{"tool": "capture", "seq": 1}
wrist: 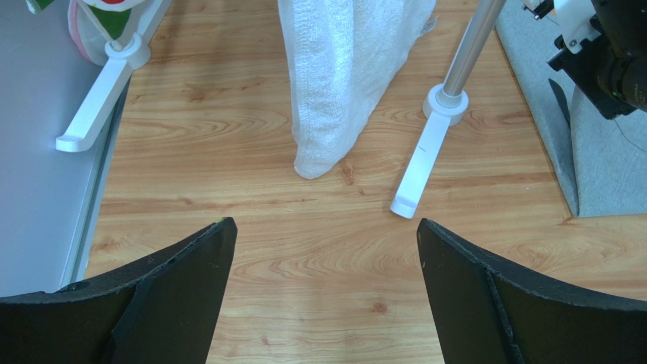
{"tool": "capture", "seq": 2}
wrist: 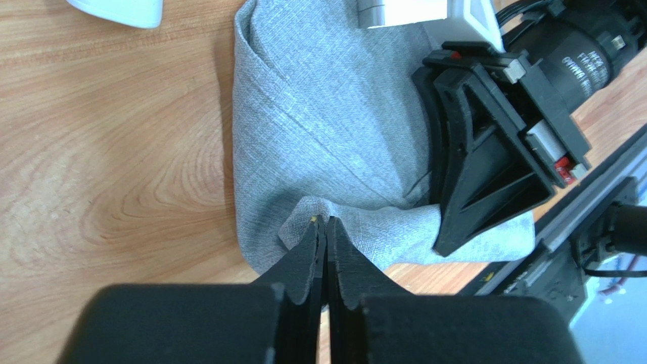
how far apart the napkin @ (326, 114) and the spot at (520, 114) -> 4.2 inches.
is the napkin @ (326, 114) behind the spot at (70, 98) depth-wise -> Yep.
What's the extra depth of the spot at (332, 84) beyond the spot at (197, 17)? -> 1.6 inches.
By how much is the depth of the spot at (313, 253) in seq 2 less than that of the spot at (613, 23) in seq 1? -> 4.8 inches.
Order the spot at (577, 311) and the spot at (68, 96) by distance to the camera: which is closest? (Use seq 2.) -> The spot at (68, 96).
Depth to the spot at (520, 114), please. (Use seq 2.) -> 7.1 inches.
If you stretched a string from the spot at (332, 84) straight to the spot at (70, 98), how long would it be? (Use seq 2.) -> 4.9 inches.
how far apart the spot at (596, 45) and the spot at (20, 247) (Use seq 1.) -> 25.3 inches.
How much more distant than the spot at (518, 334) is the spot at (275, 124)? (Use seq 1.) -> 15.7 inches.
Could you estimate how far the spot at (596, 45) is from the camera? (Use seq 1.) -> 11.6 inches.
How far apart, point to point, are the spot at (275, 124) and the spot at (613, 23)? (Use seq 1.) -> 14.5 inches.
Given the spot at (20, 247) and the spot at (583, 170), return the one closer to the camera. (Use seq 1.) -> The spot at (20, 247).
